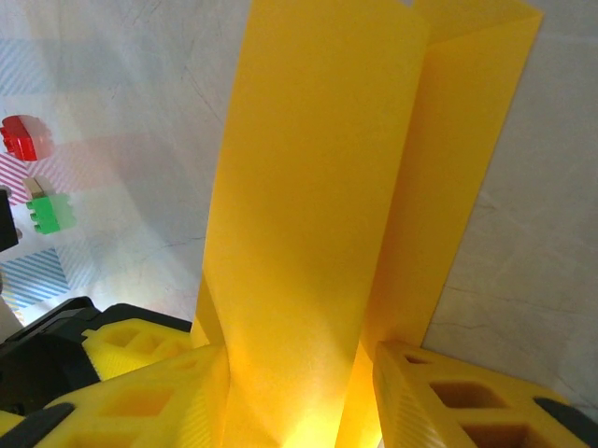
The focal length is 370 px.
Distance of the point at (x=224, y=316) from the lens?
0.090 m
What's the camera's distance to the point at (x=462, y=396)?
0.072 m
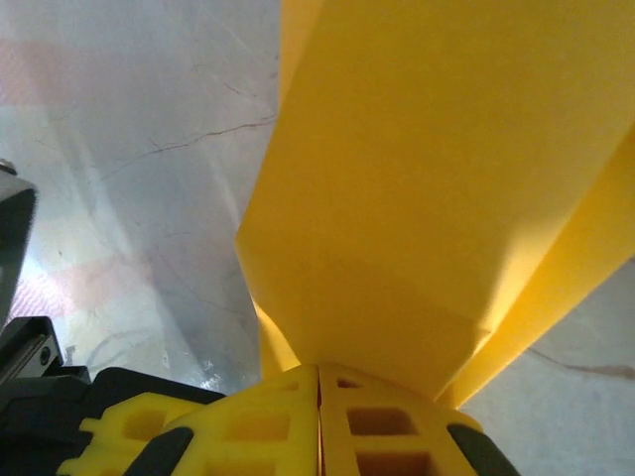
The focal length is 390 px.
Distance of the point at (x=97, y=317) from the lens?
0.227 m
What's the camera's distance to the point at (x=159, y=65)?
0.114 m
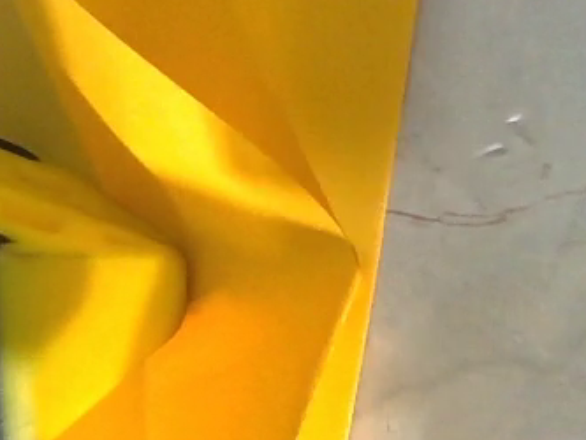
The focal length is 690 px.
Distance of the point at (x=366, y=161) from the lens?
0.095 m
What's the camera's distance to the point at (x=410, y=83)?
0.089 m
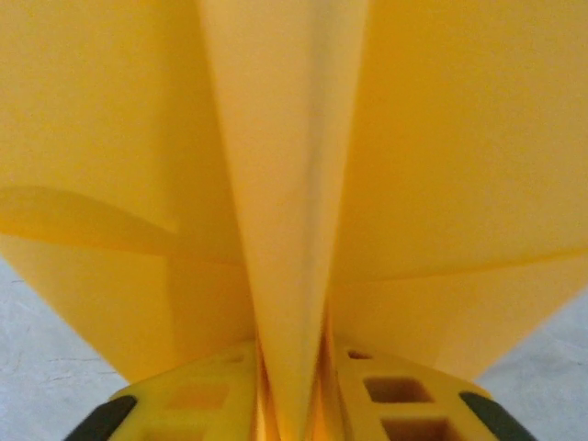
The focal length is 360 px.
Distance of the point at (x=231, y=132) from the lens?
0.072 m
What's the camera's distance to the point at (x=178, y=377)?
0.071 m
